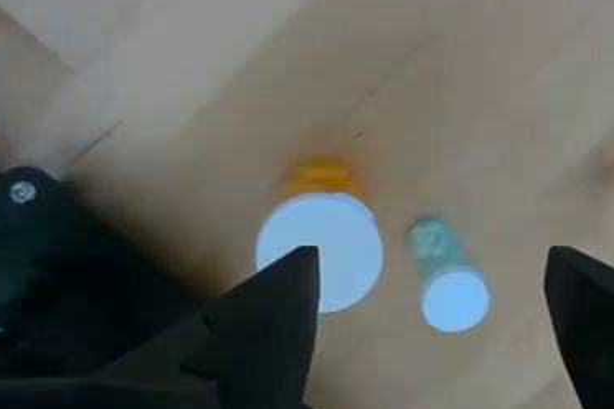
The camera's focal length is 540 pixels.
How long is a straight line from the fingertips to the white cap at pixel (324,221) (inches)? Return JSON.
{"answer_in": 3.5}
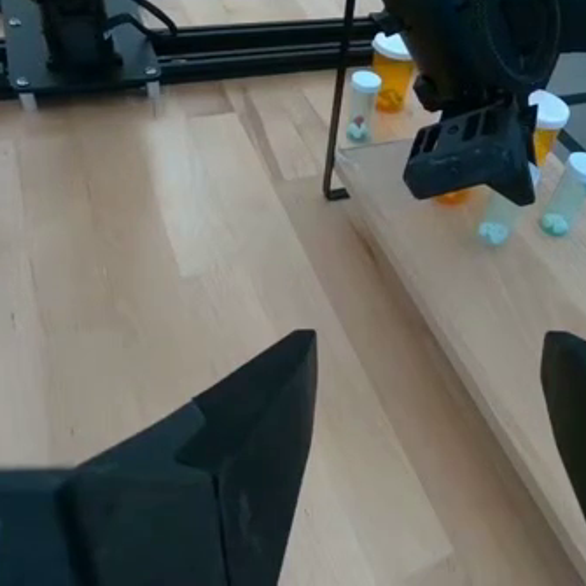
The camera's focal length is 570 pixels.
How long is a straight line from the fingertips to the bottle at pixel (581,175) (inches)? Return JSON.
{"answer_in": 12.6}
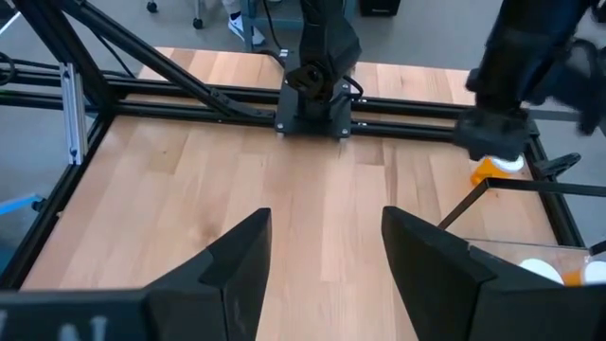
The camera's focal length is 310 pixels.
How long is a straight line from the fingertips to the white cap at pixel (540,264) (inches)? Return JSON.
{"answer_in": 12.0}
